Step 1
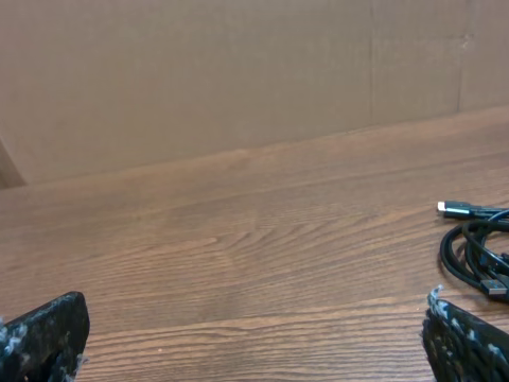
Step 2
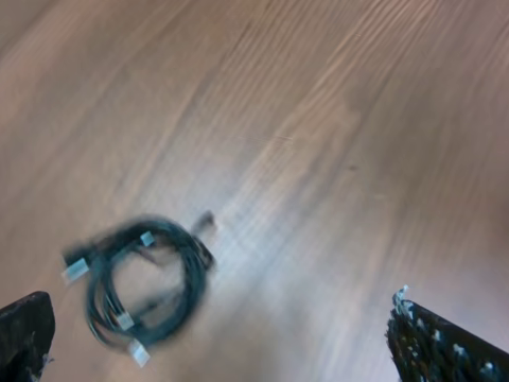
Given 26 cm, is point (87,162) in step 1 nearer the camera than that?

No.

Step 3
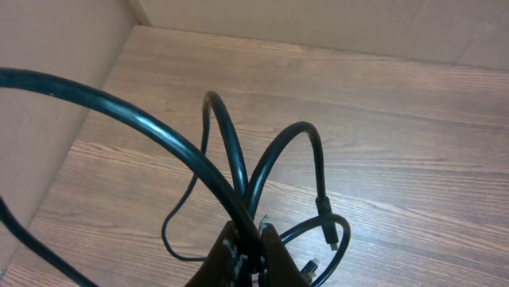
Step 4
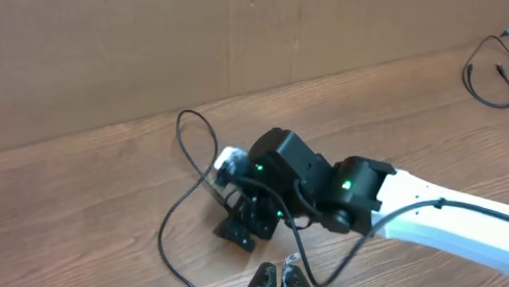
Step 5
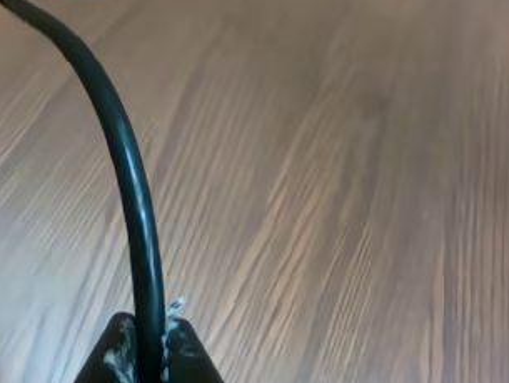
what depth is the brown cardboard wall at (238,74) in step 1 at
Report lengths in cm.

56.9 cm.

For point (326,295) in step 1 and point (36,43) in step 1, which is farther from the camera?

Point (36,43) in step 1.

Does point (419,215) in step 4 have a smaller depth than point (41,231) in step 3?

Yes.

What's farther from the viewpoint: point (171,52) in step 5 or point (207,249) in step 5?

Point (171,52) in step 5.

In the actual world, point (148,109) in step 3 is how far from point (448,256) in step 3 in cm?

71.4 cm.

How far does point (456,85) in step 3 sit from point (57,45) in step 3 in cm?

91.3 cm.

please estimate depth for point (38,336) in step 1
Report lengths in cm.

7.5 cm.

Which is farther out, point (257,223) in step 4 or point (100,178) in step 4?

Point (100,178) in step 4.

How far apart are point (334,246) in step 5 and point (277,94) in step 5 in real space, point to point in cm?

16.3 cm.

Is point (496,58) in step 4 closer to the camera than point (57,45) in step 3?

No.

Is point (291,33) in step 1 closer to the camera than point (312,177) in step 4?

No.

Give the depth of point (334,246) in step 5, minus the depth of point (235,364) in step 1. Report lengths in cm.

23.8 cm.

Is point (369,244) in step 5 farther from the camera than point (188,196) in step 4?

No.

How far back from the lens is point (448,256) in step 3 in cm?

47.4 cm.

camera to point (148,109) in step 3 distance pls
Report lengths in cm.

64.7 cm.

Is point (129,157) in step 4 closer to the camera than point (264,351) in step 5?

No.

